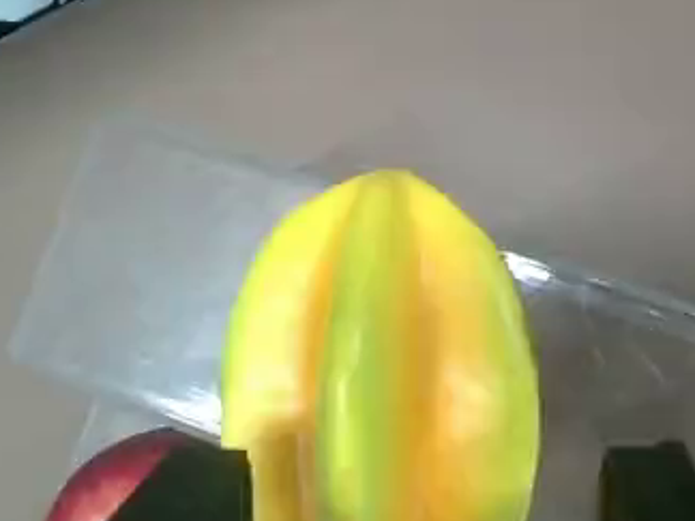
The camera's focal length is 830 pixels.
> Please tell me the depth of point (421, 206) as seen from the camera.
The camera is 183mm from point (421, 206).
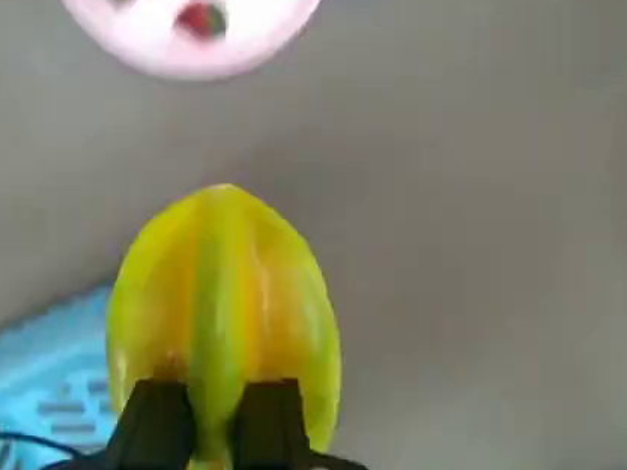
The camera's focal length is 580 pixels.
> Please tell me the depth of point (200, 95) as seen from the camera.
The camera is 429mm from point (200, 95).
